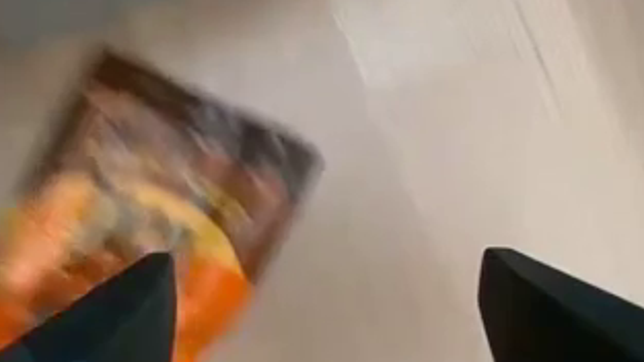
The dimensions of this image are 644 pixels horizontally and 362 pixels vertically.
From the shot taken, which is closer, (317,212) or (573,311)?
(573,311)

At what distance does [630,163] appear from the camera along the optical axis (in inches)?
8.16

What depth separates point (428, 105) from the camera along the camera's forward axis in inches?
8.19

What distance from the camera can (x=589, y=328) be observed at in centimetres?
7.9

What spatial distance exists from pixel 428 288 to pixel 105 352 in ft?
0.465

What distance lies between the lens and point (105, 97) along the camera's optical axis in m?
0.204

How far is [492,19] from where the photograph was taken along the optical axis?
21.2 centimetres

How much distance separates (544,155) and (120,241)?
0.130 m

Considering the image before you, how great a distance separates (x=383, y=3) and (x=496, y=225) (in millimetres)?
77

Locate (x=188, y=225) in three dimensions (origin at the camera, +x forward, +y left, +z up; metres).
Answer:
(0.196, 0.040, -0.013)

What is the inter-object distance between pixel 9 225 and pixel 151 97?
0.059m

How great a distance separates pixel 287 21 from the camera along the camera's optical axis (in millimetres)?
210

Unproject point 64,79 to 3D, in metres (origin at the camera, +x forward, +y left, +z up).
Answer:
(0.206, 0.082, 0.033)

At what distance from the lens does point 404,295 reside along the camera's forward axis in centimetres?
20.1

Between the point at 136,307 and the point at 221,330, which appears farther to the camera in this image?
the point at 221,330

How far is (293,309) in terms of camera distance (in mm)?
200

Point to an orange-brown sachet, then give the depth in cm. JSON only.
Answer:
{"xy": [124, 245], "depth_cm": 19.4}

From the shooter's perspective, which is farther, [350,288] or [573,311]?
[350,288]
